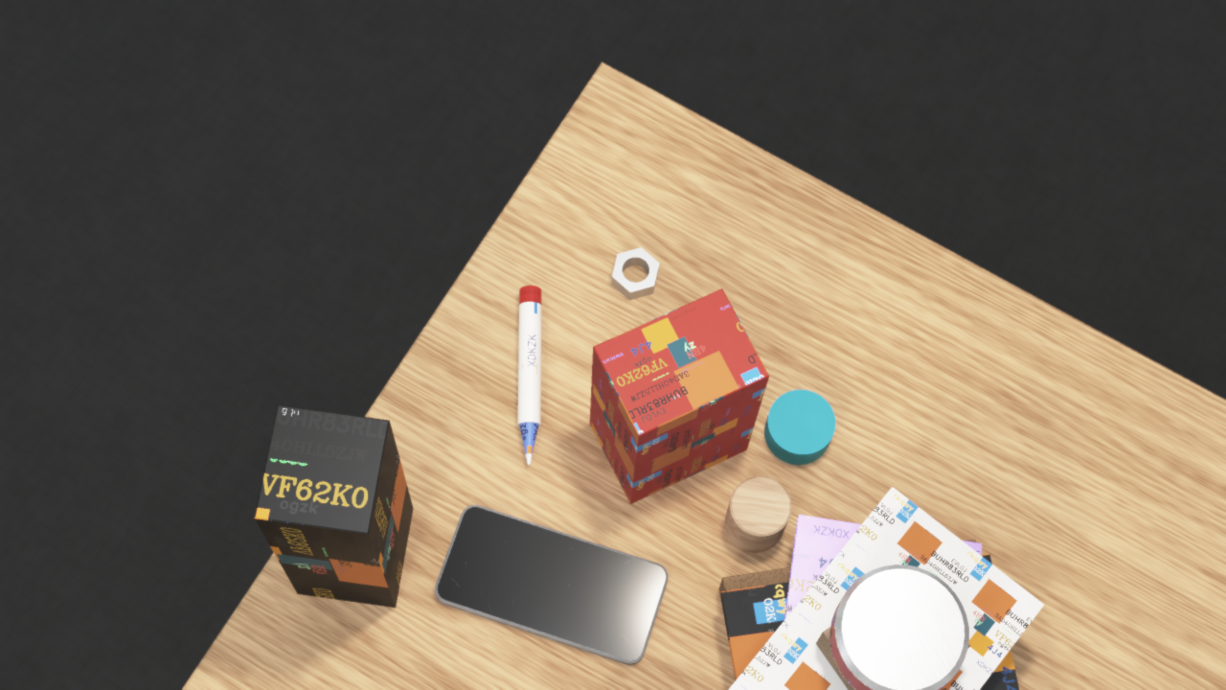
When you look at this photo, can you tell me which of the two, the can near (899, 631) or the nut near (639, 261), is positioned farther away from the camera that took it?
the nut
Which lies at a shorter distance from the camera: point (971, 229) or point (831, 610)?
point (831, 610)
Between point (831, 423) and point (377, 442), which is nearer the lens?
point (377, 442)
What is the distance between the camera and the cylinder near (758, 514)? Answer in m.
roughly 1.38 m
